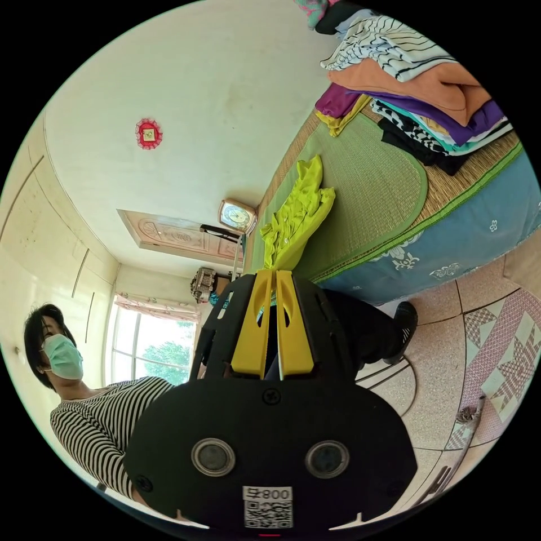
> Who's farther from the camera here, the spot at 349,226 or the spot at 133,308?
spot at 133,308
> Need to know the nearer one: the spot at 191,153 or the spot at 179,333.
spot at 191,153
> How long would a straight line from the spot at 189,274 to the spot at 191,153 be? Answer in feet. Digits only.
10.1
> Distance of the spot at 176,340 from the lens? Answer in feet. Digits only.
11.3
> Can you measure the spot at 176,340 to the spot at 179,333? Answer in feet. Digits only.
0.6
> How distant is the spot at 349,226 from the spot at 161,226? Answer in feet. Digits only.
8.8
